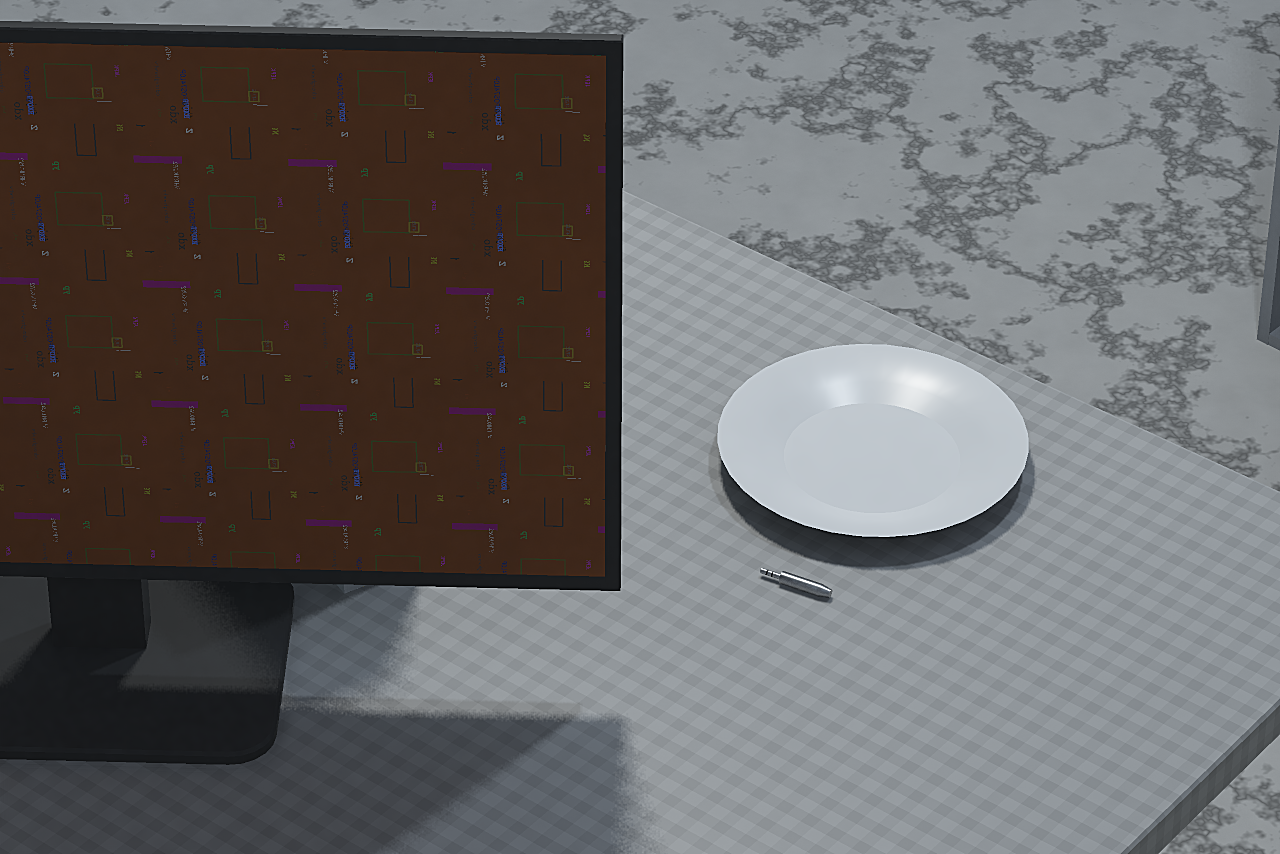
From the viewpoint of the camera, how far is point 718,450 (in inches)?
116.86

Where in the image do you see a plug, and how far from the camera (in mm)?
[799,583], 2857 mm

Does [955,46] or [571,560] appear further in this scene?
[955,46]

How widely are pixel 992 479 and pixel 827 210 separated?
68.37 inches

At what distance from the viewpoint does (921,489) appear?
293.2cm

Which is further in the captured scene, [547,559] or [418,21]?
[418,21]

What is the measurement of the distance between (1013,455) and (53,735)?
0.623 metres

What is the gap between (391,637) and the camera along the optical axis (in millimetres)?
2826

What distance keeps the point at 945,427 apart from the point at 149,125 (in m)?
0.643

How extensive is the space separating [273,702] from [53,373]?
0.244m

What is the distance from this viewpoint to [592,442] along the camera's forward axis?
105.61 inches

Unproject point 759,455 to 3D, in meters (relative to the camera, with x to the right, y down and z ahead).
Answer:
(0.074, 0.018, 2.948)

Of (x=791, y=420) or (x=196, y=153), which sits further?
(x=791, y=420)

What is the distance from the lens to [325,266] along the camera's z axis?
2.612 metres

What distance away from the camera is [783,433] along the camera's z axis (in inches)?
117.04

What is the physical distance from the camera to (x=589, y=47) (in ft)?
8.262

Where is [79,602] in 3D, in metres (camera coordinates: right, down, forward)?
(-0.328, 0.103, 2.781)

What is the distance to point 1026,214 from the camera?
4640mm
